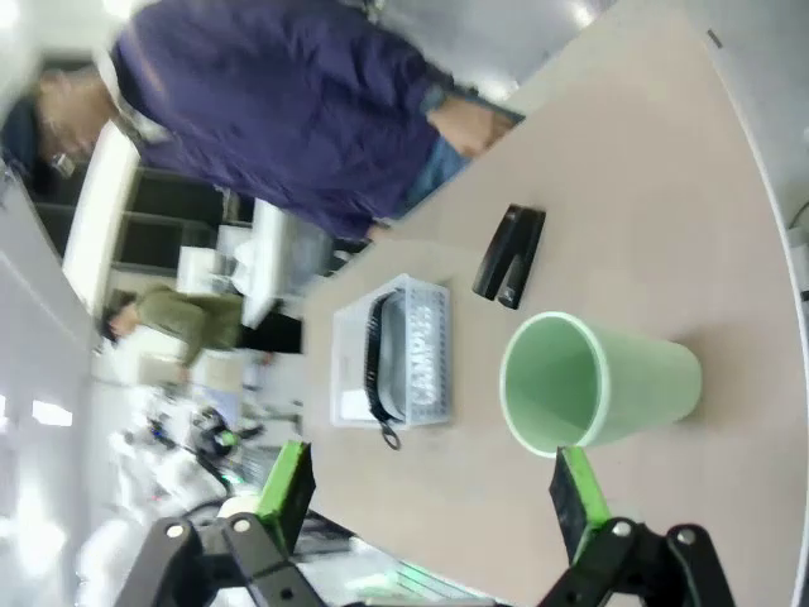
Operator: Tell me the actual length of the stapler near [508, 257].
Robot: ~11.0 centimetres.
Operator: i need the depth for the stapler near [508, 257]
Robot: ~49.7 centimetres.
